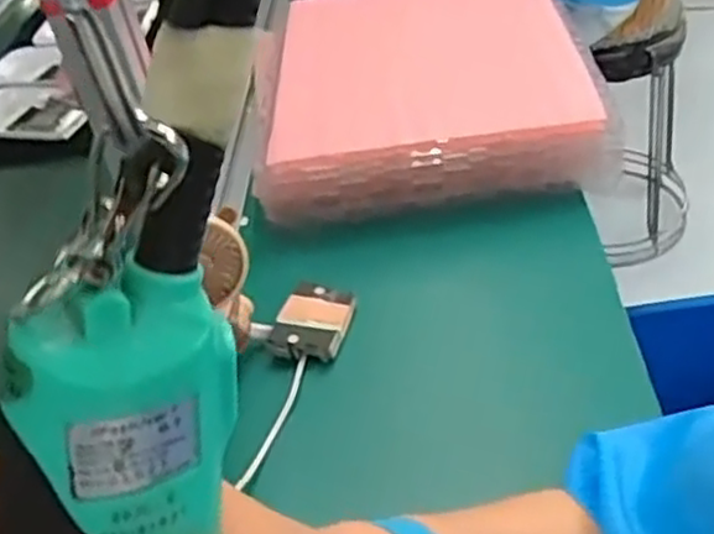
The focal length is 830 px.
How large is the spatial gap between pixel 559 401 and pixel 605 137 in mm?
216

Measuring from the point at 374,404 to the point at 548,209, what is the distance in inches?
8.36

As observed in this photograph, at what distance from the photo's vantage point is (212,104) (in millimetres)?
145

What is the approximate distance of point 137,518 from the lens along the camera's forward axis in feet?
0.529

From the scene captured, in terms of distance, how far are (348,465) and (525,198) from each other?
259 mm

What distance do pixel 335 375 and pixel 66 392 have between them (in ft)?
1.720

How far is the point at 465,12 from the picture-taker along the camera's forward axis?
82.9 cm

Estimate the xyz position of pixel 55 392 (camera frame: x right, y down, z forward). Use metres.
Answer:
(-0.052, 0.021, 0.148)

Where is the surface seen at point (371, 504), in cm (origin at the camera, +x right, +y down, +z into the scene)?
(1.3, 18.8, 67.3)

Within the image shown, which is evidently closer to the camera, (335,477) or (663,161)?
(335,477)

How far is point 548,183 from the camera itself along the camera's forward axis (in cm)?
67.5

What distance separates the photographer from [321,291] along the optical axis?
620mm

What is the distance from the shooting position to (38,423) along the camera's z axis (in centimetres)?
15.1

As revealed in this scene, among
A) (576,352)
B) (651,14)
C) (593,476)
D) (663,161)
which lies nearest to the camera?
(593,476)

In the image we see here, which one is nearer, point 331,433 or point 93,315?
point 93,315

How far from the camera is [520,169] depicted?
0.669m

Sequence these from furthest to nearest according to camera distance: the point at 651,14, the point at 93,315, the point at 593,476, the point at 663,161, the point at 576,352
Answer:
the point at 663,161 → the point at 651,14 → the point at 576,352 → the point at 593,476 → the point at 93,315

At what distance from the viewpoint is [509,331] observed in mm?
659

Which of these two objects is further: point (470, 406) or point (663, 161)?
point (663, 161)

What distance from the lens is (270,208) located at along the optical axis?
68.9cm

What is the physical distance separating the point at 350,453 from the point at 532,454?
146mm

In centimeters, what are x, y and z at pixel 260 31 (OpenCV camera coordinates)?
(-11.2, -27.6, 95.7)

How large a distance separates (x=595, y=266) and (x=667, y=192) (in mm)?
1152
